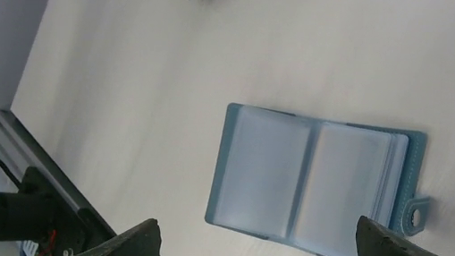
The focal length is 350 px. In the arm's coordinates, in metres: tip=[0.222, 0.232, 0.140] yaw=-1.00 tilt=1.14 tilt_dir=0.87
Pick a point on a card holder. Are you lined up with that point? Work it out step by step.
Card holder: at (314, 184)
Where the gripper would land if lowered straight down: (350, 232)
Gap right in the image ≈ -0.028 m
Gap up in the image ≈ 0.037 m
Image right, in the arm's axes = (cos(yaw), sin(yaw)) = (cos(-1.00), sin(-1.00)) = (0.540, -0.841)
Image up, in the arm's axes = (-sin(yaw), cos(yaw)) = (0.841, 0.540)
Move = gap right × image right + gap up × image up = -0.028 × (0.540, -0.841) + 0.037 × (0.841, 0.540) = (0.016, 0.044) m
Goal = tip + move = (0.222, 0.232) + (0.016, 0.044) = (0.238, 0.276) m
Distance to move = √(0.016² + 0.044²) = 0.047 m
Lined up (within 0.02 m)? 0.047 ≥ 0.02, so no
